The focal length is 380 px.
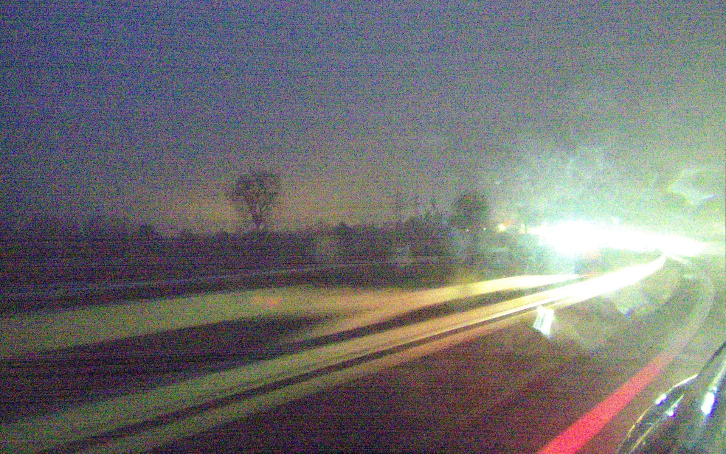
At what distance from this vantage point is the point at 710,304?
24.9 ft

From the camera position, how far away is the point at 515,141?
7.88 ft

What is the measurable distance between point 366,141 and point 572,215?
286 feet

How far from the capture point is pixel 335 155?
2.24m

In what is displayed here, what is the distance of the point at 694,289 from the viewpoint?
9.74 meters

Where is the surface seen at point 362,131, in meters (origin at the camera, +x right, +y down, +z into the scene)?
(0.02, -0.56, 2.41)

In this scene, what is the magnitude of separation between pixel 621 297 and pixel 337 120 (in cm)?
952

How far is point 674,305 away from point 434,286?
16.4 ft

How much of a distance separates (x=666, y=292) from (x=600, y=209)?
274 ft

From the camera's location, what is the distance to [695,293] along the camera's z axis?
29.9 feet

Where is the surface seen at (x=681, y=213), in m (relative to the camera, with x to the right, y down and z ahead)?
(66.49, -1.89, 77.25)

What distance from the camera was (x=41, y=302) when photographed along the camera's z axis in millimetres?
5587

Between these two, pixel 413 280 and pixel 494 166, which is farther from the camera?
pixel 413 280

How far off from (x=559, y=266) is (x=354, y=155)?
15785 millimetres

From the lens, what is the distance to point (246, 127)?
1496mm

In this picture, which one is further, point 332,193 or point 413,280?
point 413,280

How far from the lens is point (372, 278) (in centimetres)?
951

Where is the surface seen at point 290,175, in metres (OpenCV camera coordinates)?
(-0.34, -0.23, 1.87)

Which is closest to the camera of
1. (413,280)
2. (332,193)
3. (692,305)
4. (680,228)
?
(332,193)

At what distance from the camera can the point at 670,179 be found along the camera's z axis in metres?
76.4

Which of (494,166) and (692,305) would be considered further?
(692,305)

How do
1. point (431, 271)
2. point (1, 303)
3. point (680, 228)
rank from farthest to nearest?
point (680, 228)
point (431, 271)
point (1, 303)

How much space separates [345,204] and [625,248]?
115 ft
